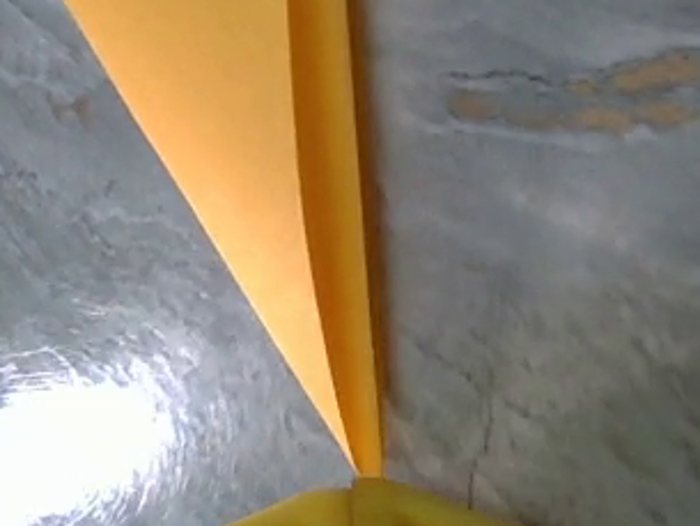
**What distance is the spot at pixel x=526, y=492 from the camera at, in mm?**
87 mm

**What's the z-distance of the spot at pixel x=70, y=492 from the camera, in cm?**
17.1 cm

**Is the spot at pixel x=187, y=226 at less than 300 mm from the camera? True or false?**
true

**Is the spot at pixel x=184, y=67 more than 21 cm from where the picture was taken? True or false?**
false

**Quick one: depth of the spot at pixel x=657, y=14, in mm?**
63 mm

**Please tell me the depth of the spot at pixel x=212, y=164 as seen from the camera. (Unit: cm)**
10.3 cm

